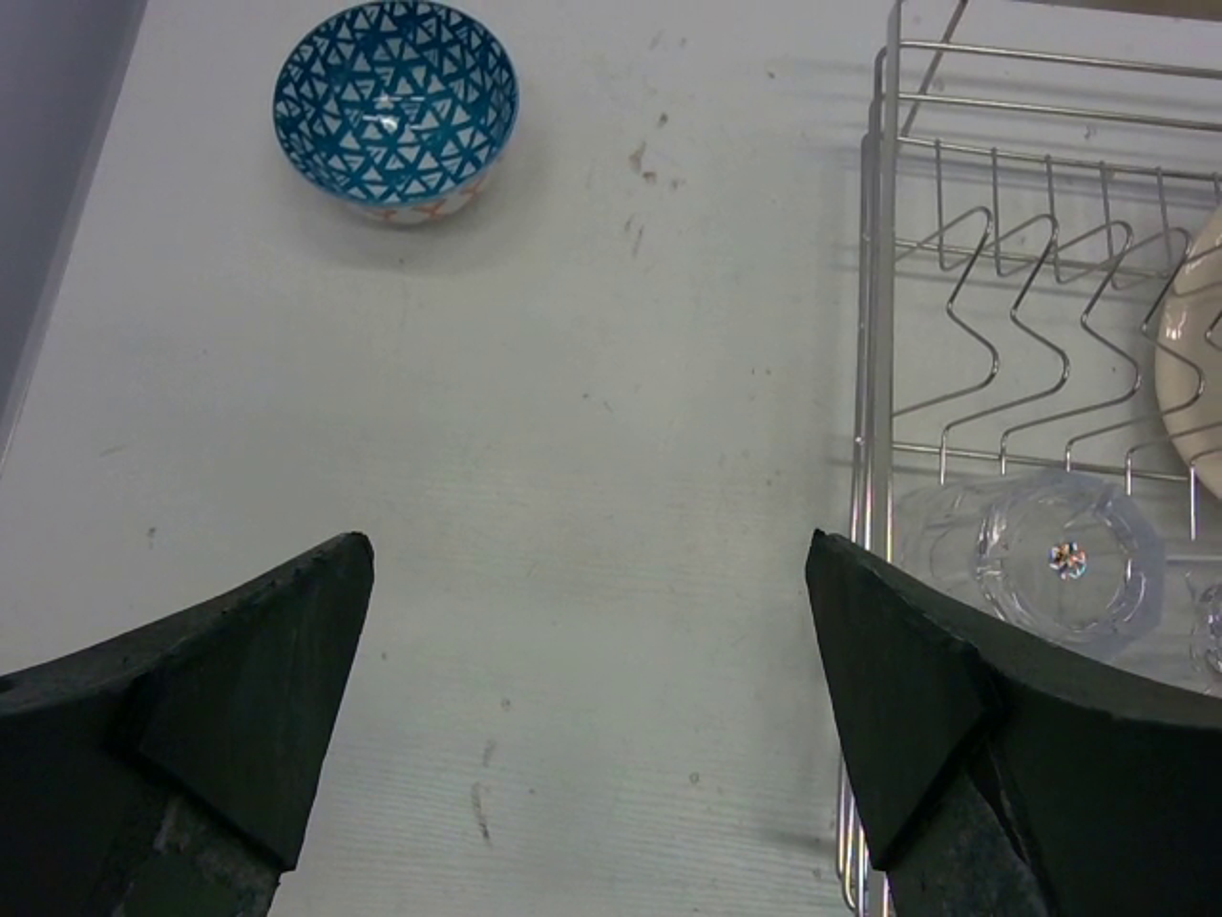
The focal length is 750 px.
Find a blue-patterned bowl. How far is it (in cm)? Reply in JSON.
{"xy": [396, 106], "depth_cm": 40.0}
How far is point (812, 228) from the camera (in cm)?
40.5
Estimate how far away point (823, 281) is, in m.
0.397
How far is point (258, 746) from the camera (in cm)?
9.9
